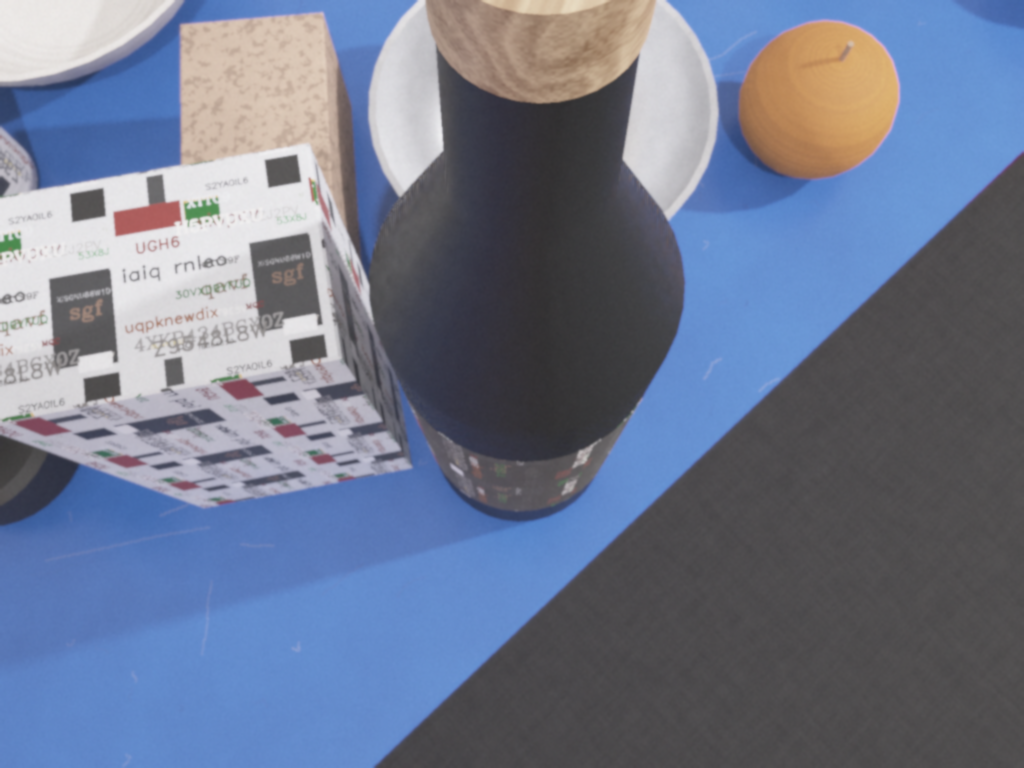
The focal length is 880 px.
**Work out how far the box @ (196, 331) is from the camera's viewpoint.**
0.226 m.

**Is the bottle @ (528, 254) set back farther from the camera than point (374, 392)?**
No.

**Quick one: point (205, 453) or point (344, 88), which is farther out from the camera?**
Point (344, 88).

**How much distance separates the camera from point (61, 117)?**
0.432 m.

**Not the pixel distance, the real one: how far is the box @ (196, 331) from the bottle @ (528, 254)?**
0.109 m.

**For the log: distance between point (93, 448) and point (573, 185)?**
0.187 m.

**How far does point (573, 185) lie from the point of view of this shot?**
0.136 m.

